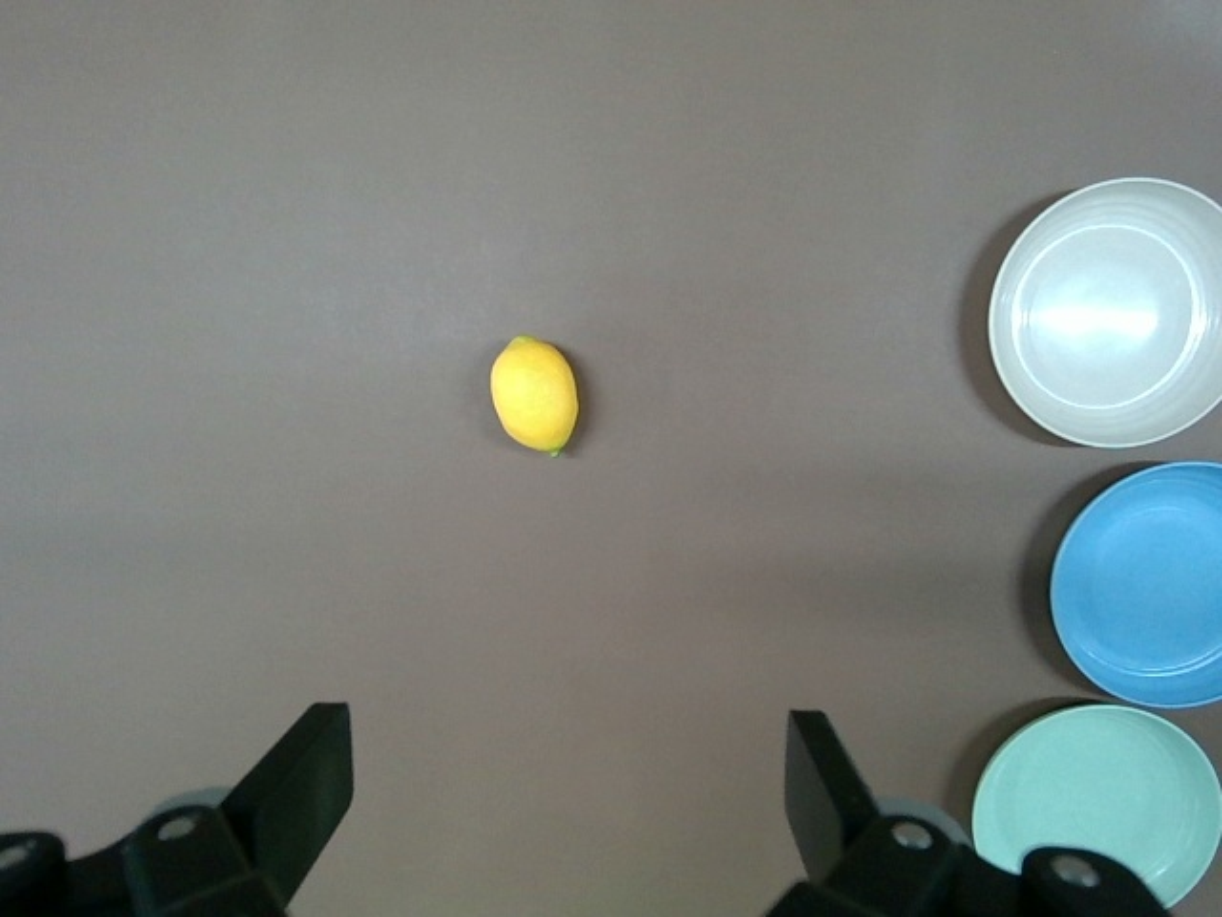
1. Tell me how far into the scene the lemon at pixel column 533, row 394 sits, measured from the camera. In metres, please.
Approx. 0.544 m.
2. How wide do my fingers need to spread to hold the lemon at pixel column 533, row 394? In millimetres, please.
Approx. 71 mm.
